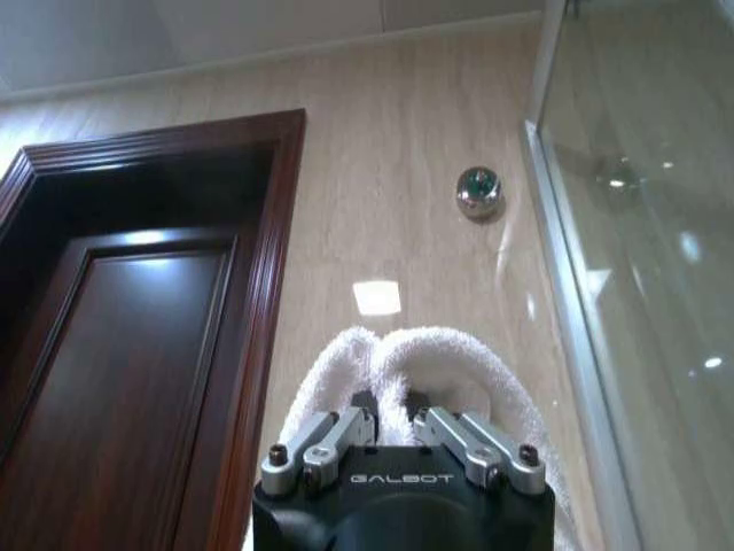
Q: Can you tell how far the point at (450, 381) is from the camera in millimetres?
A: 205 mm
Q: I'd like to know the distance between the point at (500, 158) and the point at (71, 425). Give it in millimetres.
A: 732 mm
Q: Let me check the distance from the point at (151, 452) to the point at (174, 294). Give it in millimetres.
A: 201 mm
